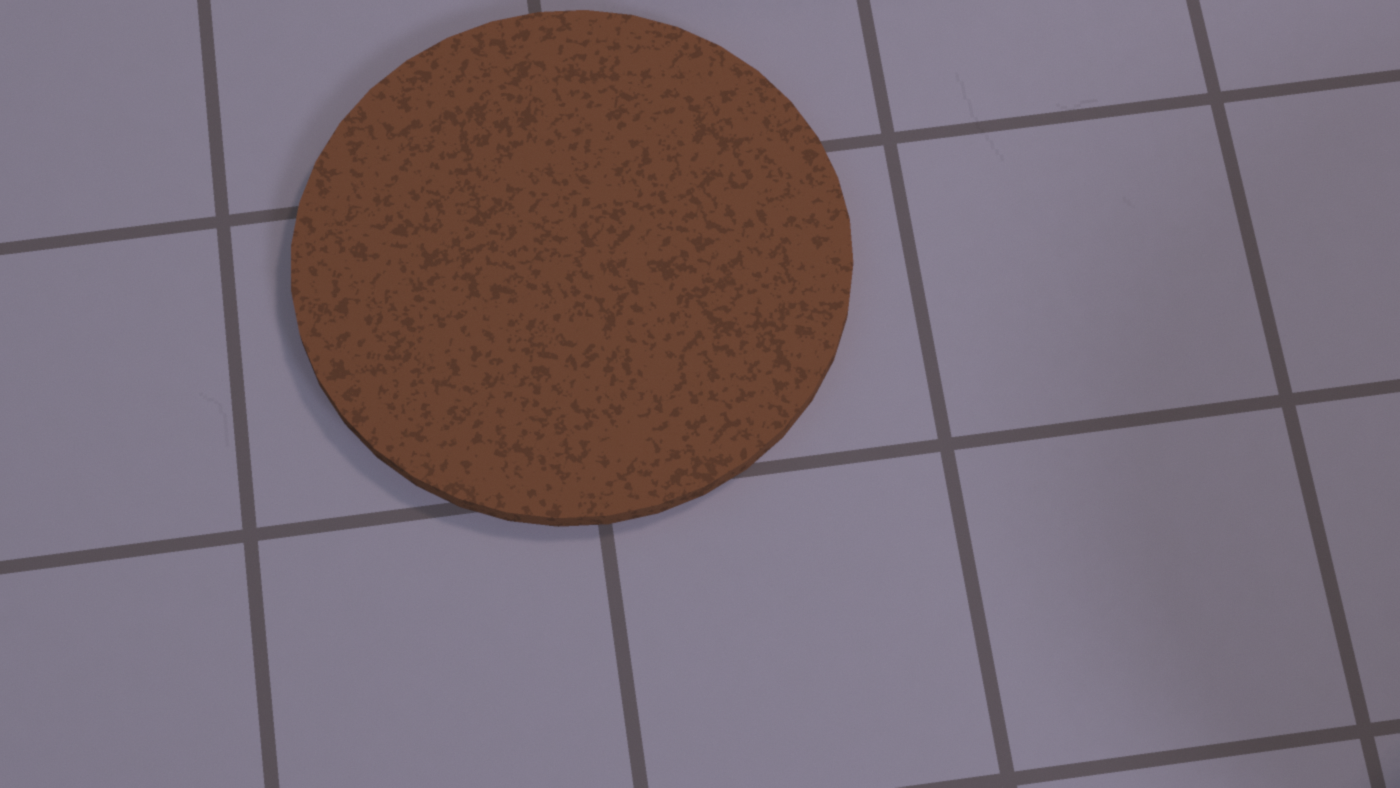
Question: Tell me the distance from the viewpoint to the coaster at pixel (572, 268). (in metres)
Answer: roughly 0.505 m

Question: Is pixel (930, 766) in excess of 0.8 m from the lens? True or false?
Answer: false

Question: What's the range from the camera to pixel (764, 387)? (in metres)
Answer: roughly 0.497 m

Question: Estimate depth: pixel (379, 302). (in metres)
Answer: roughly 0.503 m

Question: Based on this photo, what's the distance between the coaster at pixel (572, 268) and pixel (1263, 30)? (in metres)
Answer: roughly 0.131 m

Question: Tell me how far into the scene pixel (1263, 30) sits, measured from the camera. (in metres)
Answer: roughly 0.528 m

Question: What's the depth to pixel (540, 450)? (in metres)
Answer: roughly 0.492 m

